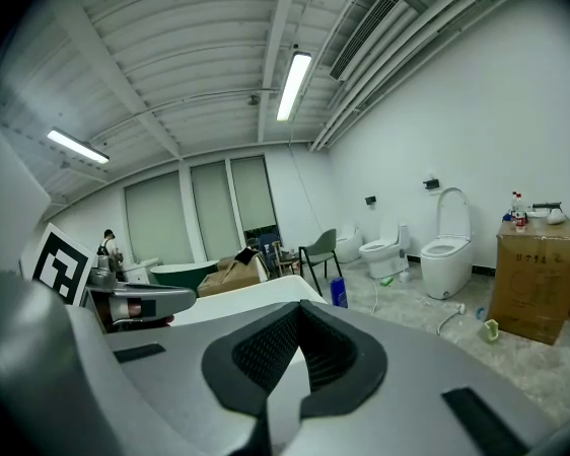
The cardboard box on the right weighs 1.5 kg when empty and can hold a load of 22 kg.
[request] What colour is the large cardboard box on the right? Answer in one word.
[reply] Brown
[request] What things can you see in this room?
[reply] There are toilets, a chair, a cardboard box, bottles, ceiling lights, windows with blinds and a person in the background.
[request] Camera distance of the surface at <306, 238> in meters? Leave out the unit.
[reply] 3.24
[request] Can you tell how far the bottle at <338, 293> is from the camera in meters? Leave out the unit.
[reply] 0.42
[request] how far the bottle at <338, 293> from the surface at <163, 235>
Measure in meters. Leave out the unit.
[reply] 3.60
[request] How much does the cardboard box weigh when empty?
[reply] The cardboard box weighs 1.5 kg when empty.
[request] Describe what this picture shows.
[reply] A wide-angle view past a gripper shows a white-walled room with toilets along the right side, a chair in the middle and a person far off on the left.
